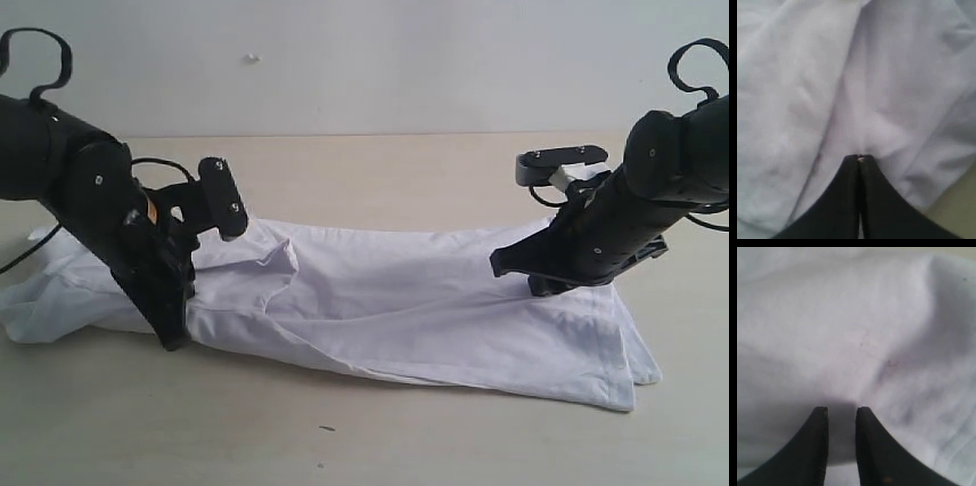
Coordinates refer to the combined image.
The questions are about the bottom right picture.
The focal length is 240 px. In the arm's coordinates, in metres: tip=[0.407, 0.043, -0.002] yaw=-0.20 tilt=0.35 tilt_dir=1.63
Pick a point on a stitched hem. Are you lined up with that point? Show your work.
Stitched hem: at (967, 447)
Going straight down, the gripper lands at: (845, 422)
Offset right in the image ≈ 0.065 m
Offset up in the image ≈ -0.013 m
Image right, in the arm's axes = (cos(yaw), sin(yaw)) = (cos(-0.20), sin(-0.20)) = (0.980, -0.199)
Image up, in the arm's axes = (-sin(yaw), cos(yaw)) = (0.199, 0.980)
Move = offset right * image right + offset up * image up = 0.065 * (0.980, -0.199) + (-0.013) * (0.199, 0.980) = (0.061, -0.026) m
New position = tip + move = (0.407, 0.043) + (0.061, -0.026) = (0.468, 0.017) m
Length of the move = sqrt(0.061^2 + (-0.026)^2) = 0.066 m
Lined up (within 0.02 m)? 0.066 >= 0.02, so no
